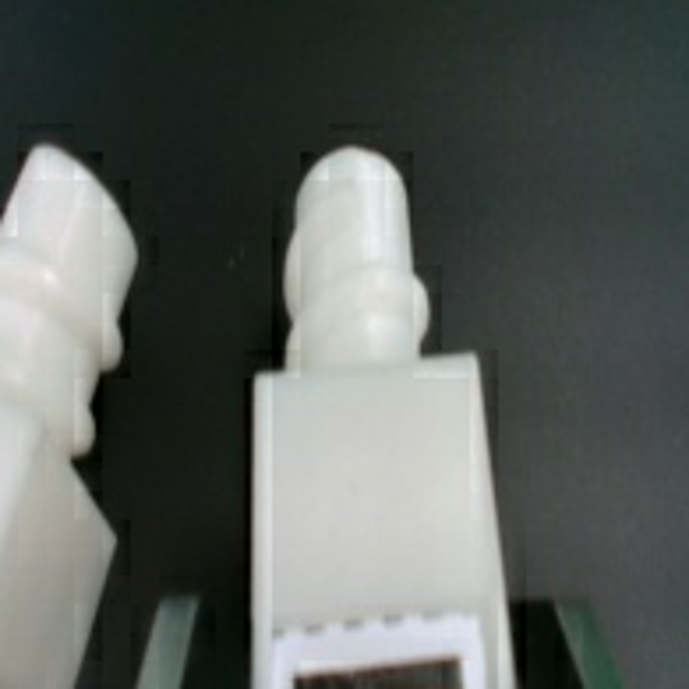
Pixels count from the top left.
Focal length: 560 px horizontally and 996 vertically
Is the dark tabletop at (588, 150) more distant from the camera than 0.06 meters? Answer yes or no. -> yes
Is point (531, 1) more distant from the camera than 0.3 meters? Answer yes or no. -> no
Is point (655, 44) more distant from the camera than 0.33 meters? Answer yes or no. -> no
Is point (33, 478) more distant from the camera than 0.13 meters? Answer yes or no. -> no
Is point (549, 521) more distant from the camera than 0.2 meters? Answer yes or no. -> no
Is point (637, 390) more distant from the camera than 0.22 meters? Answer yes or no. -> no
